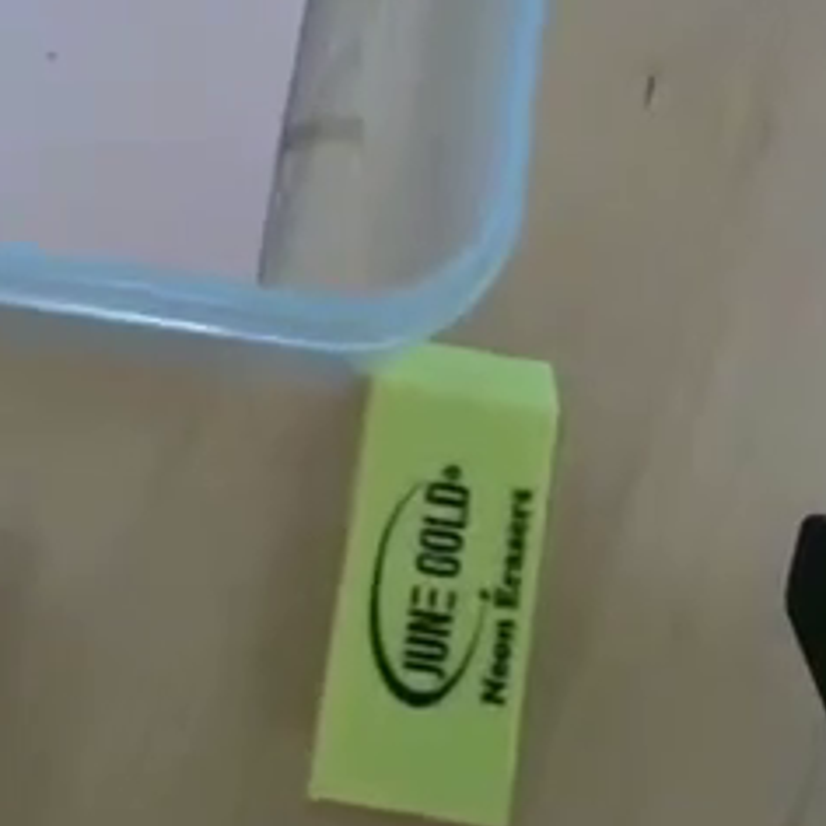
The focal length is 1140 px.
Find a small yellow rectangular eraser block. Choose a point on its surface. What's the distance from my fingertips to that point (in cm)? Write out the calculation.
Where the fingertips would meet: at (377, 583), depth ≈ 11.0 cm
Small yellow rectangular eraser block: at (439, 582), depth ≈ 12.0 cm
Forward = object depth - fingertip depth = 12.0 - 11.0 = 1.0 cm
Right of the fingertips ≈ 0.7 cm
Down from the fingertips ≈ 0.2 cm
Total distance = √(forward² + right² + down²) = √(1.0² + 0.7² + 0.2²) = 1.2 cm
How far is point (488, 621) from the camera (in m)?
0.118
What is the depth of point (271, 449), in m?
0.124
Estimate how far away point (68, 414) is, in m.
0.124
